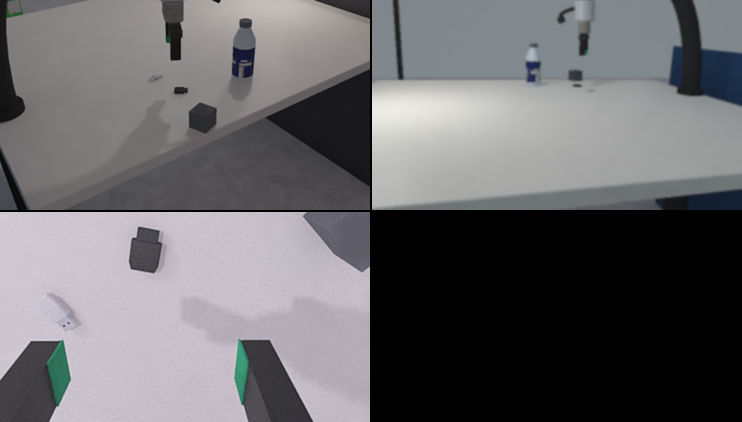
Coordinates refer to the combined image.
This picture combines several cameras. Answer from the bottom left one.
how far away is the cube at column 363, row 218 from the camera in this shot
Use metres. 0.187 m
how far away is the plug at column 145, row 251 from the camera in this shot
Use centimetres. 22.8 cm
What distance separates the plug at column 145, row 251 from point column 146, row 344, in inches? 3.6 in
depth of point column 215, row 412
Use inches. 12.7 in
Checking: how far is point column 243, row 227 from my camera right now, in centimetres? 22.9 cm
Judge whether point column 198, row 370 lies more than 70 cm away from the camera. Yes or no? No
